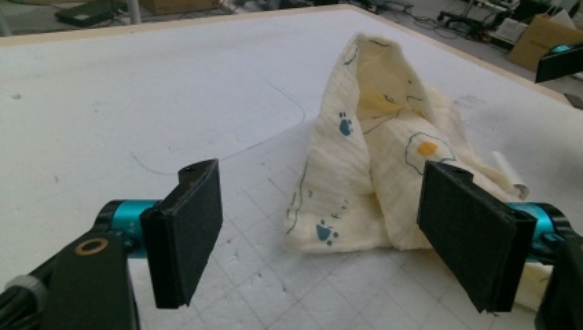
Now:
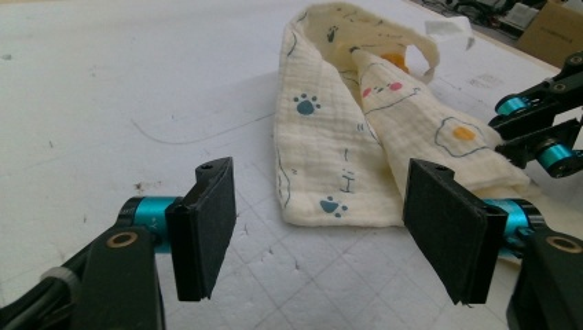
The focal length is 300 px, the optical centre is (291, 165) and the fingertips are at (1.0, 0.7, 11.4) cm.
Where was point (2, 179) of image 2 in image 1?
[11, 213]
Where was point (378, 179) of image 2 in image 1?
[364, 203]
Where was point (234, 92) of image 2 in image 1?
[227, 123]
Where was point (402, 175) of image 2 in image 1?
[386, 198]
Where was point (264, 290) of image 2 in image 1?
[253, 312]
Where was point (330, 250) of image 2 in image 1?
[316, 272]
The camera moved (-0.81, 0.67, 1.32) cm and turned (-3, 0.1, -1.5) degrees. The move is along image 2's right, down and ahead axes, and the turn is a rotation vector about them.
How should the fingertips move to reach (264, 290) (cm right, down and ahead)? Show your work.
In image 1: (253, 312)
Lens distortion: small
Without the rotation = (253, 312) rotated by (3, -0.1, 1.5) degrees = (250, 292)
Shift in x = 250 - 264 = -14 px
Pixels from centre = 250 - 291 = -41 px
Depth = (focal length × move right - pixels from centre × move ahead) / shift = (300 × (-0.81) - (-41) × 1.32) / (-14) = (-243 - (-54.12)) / (-14) = -188.88 / (-14) = 13.5 cm
Right of the camera = (x - centre x) × depth / focal length = (264 - 291) × 13.5 / 300 = -1.2 cm
Down from the camera = (y - centre y) × depth / focal length = (290 - 165) × 13.5 / 300 = 5.6 cm
Offset = (right, down, depth) - fingertips = (-1.2, 5.6, 13.5) - (1.0, 0.7, 11.4) = (-2.2, 4.9, 2.1) cm
Would closing now pinch that exact spot? no
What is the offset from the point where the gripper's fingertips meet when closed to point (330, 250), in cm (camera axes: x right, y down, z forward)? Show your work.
In image 1: (316, 272)
Lens distortion: small
Without the rotation = (316, 272) rotated by (3, -0.1, 1.5) degrees = (312, 255)
Shift in x = 312 - 330 = -18 px
Pixels from centre = 312 - 291 = 21 px
Depth = (focal length × move right - pixels from centre × move ahead) / shift = (300 × (-0.81) - 21 × 1.32) / (-18) = (-243 - 27.72) / (-18) = -270.72 / (-18) = 15.0 cm
Right of the camera = (x - centre x) × depth / focal length = (330 - 291) × 15.0 / 300 = 1.9 cm
Down from the camera = (y - centre y) × depth / focal length = (250 - 165) × 15.0 / 300 = 4.2 cm
Offset = (right, down, depth) - fingertips = (1.9, 4.2, 15.0) - (1.0, 0.7, 11.4) = (0.9, 3.5, 3.6) cm
Would closing now pinch that exact spot? no
